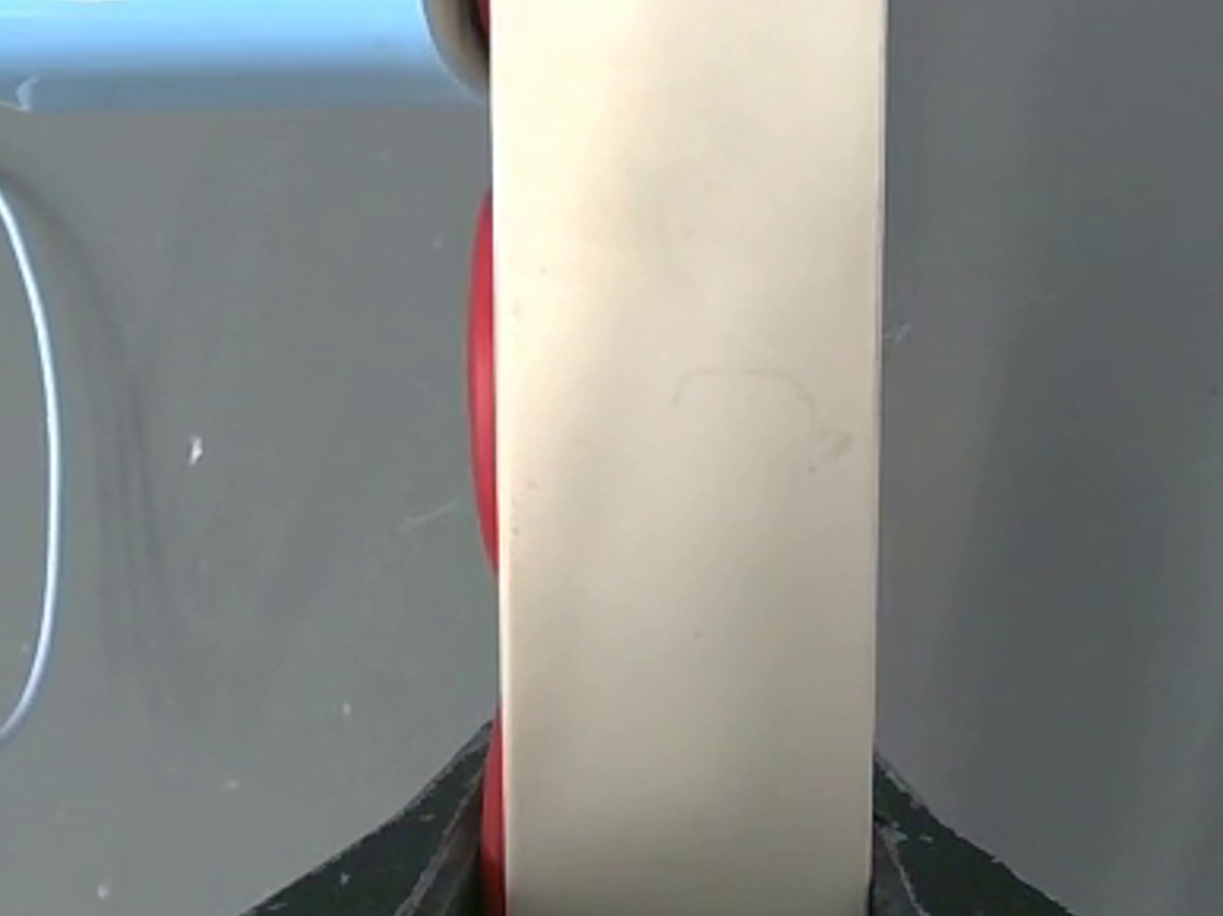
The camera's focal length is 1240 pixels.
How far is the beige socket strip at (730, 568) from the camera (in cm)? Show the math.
Real size ≈ 2.7 cm
Edges: (504, 568), (873, 568)
Size in pixels = 873 − 504 = 369 px
Depth = focal length × real size / size in pixels = 1240 × 2.7 / 369 = 9.1 cm
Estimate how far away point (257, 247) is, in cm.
29.9
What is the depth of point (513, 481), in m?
0.09
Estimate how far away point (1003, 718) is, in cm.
22.1
